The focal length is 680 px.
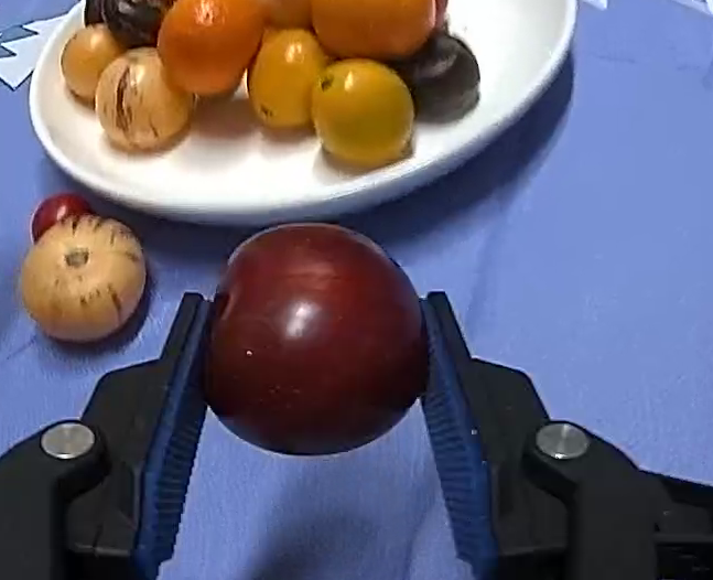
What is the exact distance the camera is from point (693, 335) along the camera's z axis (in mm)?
198

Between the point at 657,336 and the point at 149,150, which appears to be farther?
the point at 149,150

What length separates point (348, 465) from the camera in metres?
0.194

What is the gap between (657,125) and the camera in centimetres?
25.5

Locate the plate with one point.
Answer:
[520, 81]

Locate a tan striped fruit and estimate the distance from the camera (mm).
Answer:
(85,279), 214 mm

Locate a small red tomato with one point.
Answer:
(62, 213)

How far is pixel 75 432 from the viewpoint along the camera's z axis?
7.9 centimetres

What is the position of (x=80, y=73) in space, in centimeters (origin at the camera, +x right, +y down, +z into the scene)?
(-12.8, -9.7, 28.2)

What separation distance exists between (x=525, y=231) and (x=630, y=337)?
57 millimetres

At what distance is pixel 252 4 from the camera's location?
24.7cm

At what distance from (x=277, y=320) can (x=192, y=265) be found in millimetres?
152

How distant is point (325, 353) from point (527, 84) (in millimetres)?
170

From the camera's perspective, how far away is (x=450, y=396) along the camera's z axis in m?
0.098

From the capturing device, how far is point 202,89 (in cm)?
25.6

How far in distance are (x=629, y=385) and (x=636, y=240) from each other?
0.186ft

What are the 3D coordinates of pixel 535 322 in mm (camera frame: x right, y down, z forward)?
(57, 12, 213)

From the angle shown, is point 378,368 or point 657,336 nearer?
point 378,368

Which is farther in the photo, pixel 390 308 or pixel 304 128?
pixel 304 128

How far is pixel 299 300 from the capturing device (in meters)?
0.106

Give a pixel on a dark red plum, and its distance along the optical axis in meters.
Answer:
(316, 335), 0.105 meters
